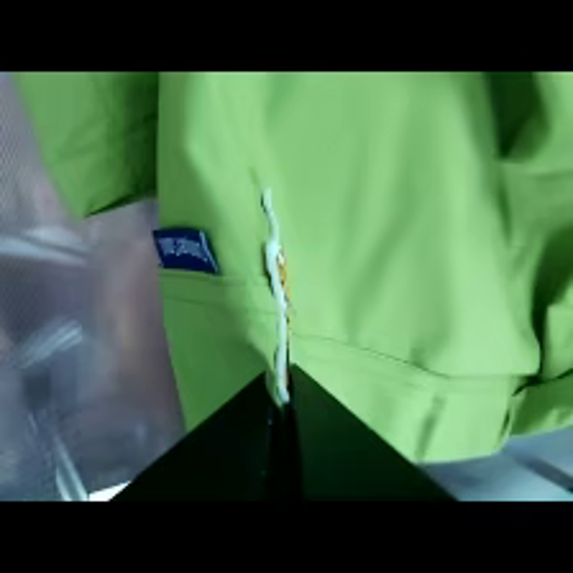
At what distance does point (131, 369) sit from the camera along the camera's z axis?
0.656 ft

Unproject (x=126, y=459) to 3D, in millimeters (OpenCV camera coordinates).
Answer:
(-47, 54, 205)

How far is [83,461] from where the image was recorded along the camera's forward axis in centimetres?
19.8

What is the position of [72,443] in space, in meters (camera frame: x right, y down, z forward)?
(-0.062, 0.047, 0.195)

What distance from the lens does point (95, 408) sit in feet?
0.64

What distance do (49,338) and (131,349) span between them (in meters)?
0.03

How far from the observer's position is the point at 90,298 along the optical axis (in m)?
0.19

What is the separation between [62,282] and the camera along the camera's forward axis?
0.18 meters

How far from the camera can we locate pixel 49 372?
187 mm

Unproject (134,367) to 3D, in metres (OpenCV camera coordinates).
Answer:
(-0.043, 0.023, 0.200)

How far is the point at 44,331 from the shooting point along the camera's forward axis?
0.18m

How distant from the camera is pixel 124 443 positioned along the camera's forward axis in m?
0.20

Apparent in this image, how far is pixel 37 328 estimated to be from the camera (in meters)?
0.18
